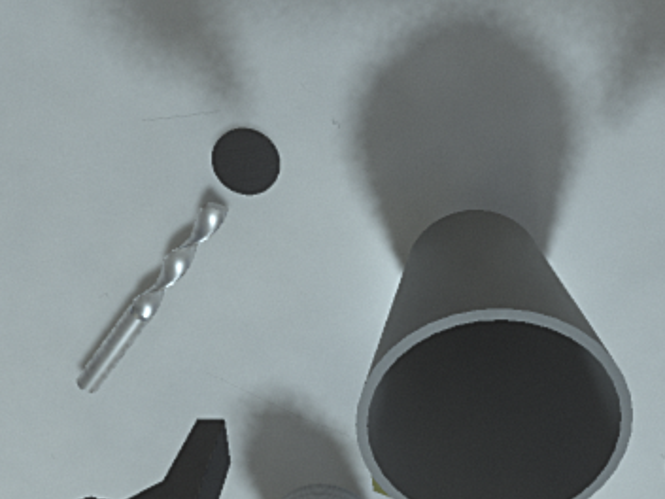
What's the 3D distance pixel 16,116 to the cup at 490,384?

18.7 centimetres

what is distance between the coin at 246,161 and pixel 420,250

6.8 centimetres

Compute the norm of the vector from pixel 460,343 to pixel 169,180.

12.0 centimetres

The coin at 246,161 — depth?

26.6 centimetres

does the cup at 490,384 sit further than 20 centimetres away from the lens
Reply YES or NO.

YES

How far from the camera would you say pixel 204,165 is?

27.1 centimetres

